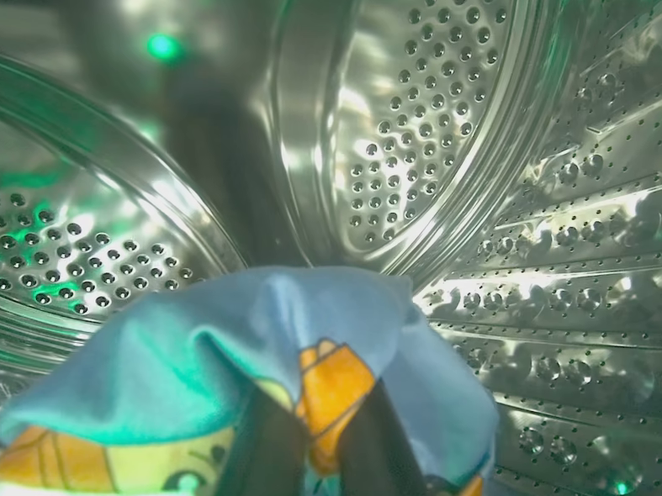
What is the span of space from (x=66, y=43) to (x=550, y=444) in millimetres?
345

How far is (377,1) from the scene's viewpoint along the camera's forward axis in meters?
0.248

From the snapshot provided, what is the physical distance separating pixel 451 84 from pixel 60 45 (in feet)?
0.827

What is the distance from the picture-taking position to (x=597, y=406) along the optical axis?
0.225 metres

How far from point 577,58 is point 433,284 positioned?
19.5cm

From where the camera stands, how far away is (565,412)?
0.773ft

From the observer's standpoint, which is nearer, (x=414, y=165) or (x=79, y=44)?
(x=79, y=44)

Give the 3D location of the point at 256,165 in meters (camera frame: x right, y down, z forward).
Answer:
(-0.050, -0.056, 0.276)

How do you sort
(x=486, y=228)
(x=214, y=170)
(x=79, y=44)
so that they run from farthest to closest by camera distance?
1. (x=486, y=228)
2. (x=214, y=170)
3. (x=79, y=44)

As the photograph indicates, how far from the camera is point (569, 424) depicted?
0.231m

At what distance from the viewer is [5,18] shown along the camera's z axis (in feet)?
0.655

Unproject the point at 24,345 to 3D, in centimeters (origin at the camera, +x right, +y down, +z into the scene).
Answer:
(-23.7, 7.5, 31.6)

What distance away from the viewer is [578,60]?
10.56 inches

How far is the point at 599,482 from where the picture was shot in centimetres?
20.8

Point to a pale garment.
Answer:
(197, 360)

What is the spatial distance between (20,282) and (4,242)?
0.115ft

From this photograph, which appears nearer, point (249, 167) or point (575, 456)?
point (575, 456)

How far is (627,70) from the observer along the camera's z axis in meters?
0.239
